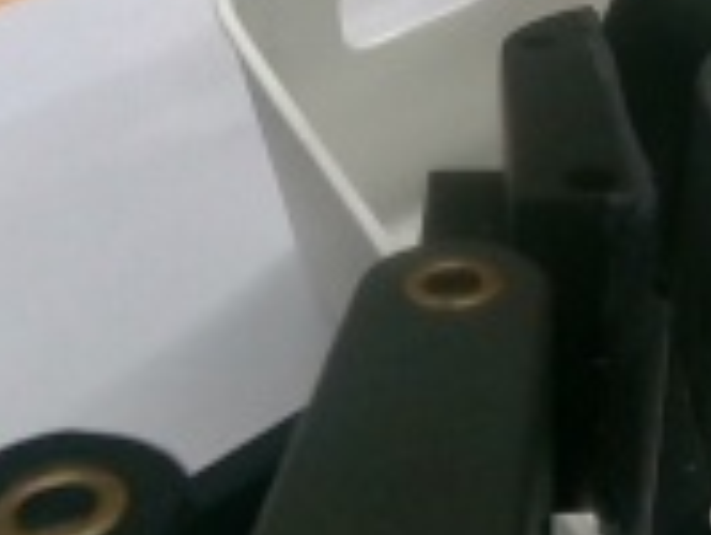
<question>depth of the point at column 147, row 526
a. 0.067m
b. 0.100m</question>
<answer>a. 0.067m</answer>
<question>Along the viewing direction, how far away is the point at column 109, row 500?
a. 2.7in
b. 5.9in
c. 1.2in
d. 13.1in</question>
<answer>a. 2.7in</answer>
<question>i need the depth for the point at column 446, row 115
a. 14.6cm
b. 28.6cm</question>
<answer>b. 28.6cm</answer>
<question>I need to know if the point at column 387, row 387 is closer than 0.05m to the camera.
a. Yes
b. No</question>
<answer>b. No</answer>
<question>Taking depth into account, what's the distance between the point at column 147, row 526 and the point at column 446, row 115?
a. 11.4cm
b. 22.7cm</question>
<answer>b. 22.7cm</answer>
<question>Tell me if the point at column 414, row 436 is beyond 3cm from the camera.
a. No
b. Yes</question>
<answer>b. Yes</answer>
